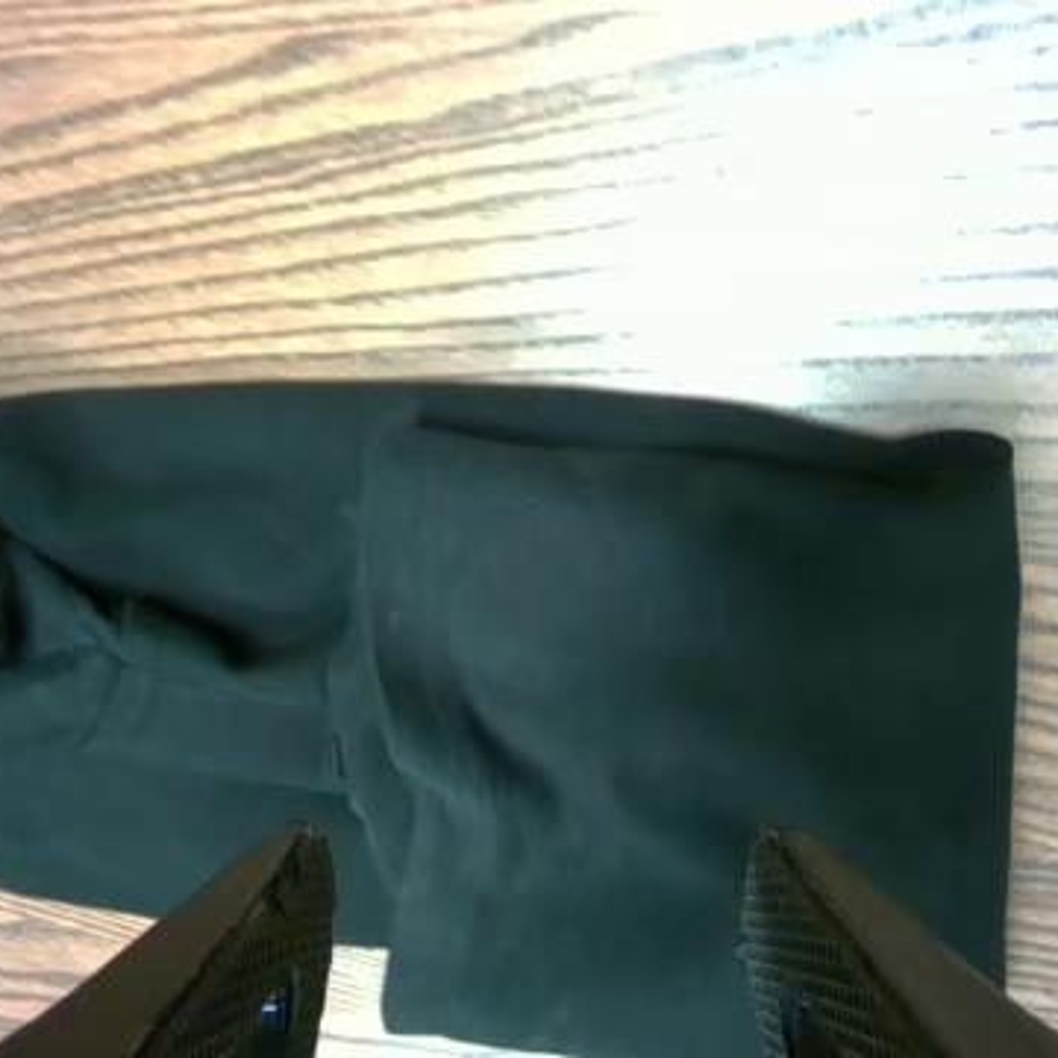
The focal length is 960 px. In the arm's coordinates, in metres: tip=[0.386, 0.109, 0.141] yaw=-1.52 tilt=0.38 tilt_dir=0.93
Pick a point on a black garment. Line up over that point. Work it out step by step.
Black garment: at (548, 633)
Going straight down, the gripper lands at: (717, 559)
Error right in the image ~ -0.036 m
Error up in the image ~ -0.015 m
Image right, in the arm's axes = (cos(yaw), sin(yaw)) = (cos(-1.52), sin(-1.52)) = (0.051, -0.999)
Image up, in the arm's axes = (-sin(yaw), cos(yaw)) = (0.999, 0.051)
Move = error right * image right + error up * image up = -0.036 * (0.051, -0.999) + (-0.015) * (0.999, 0.051) = (-0.017, 0.035) m
Goal = tip + move = (0.386, 0.109) + (-0.017, 0.035) = (0.369, 0.144) m
Distance to move = sqrt((-0.017)**2 + 0.035**2) = 0.039 m
Already lined up (within 0.02 m)? 0.039 >= 0.02, so no
